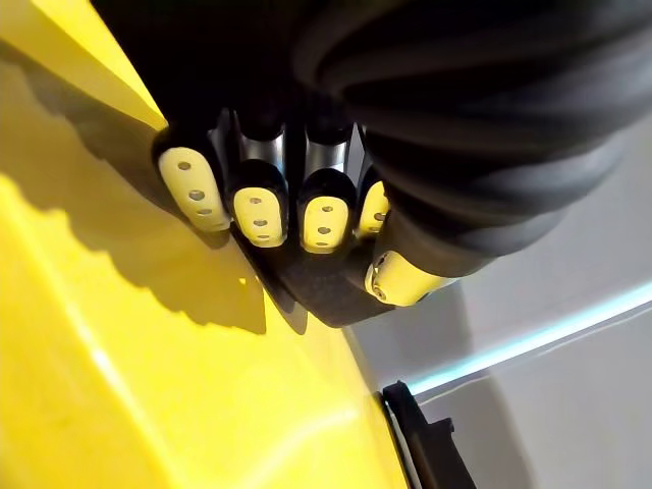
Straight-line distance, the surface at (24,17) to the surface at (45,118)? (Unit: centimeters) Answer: Approx. 3.2cm
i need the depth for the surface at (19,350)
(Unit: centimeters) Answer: Approx. 7.0cm
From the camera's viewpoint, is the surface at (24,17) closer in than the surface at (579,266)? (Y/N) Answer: Y
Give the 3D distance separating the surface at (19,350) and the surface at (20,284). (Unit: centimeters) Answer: Approx. 1.5cm
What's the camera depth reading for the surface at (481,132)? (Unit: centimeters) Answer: Approx. 4.7cm
